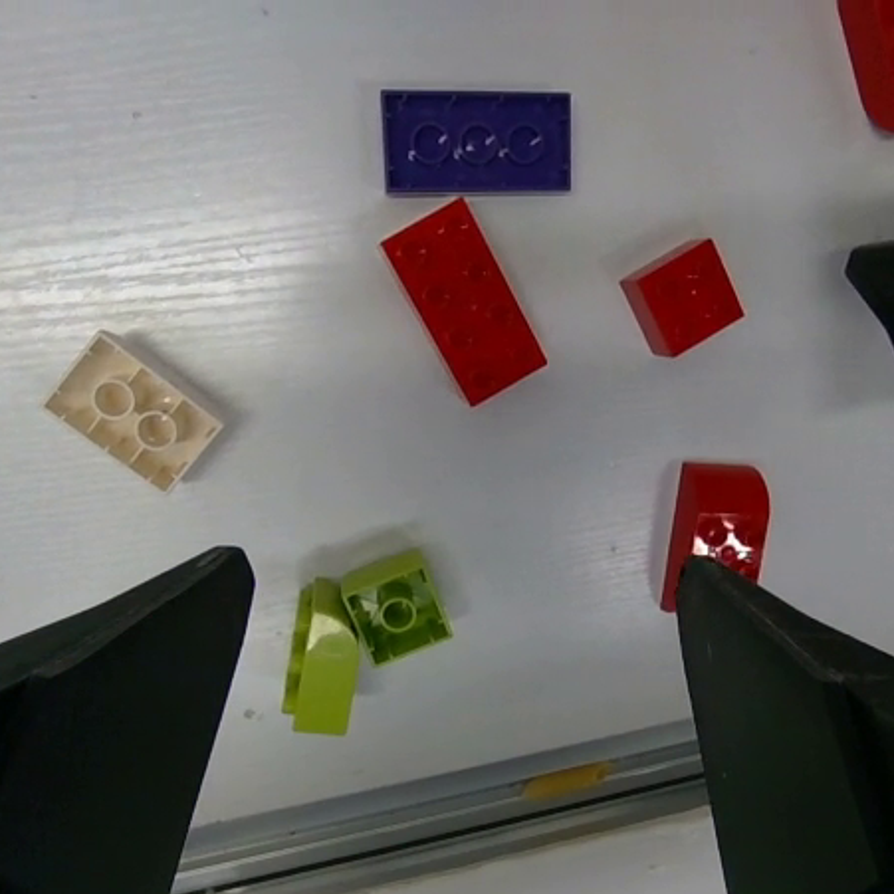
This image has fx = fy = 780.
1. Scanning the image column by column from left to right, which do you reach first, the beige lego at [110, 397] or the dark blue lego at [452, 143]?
the beige lego
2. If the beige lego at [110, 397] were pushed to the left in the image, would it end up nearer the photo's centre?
no
